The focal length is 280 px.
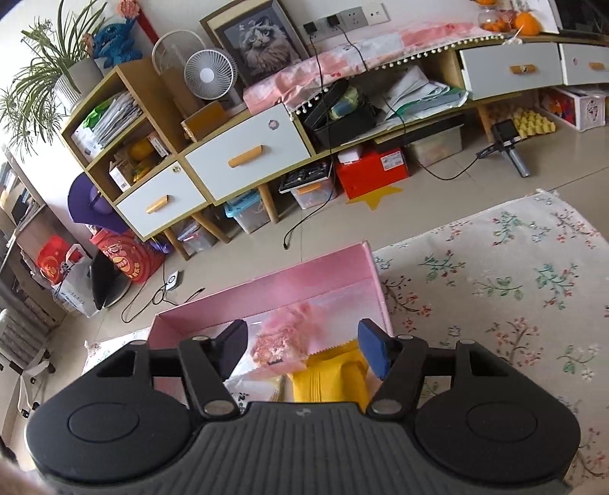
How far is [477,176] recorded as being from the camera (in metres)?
0.713

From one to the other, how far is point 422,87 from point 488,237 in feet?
2.334

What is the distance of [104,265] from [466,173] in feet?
5.514

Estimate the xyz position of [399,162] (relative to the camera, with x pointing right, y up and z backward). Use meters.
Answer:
(0.310, 0.307, -0.826)

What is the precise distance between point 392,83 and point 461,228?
71.9 cm

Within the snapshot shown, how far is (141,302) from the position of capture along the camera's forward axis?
1.103 m

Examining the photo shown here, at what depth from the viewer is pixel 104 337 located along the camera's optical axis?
1076mm

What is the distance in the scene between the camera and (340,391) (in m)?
0.146

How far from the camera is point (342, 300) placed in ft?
0.818

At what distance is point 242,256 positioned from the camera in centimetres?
97.9

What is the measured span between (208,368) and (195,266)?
108.1 cm

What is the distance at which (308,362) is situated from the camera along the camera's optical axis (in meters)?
0.184

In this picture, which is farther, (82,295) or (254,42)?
(82,295)

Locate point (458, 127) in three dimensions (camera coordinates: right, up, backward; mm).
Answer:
(526, 443, -774)

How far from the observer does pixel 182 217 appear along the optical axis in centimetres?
96.8

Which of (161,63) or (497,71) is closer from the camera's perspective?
(497,71)

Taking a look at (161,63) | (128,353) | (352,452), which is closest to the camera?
(352,452)

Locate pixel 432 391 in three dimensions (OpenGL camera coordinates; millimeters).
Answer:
(87, -88, -161)

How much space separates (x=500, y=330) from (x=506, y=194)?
0.662m

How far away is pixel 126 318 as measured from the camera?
1.078 metres

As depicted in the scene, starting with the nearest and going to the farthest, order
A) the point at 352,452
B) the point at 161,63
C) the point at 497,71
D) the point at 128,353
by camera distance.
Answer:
1. the point at 352,452
2. the point at 128,353
3. the point at 497,71
4. the point at 161,63

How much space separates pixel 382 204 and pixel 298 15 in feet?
2.384

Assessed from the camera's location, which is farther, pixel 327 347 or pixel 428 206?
pixel 428 206
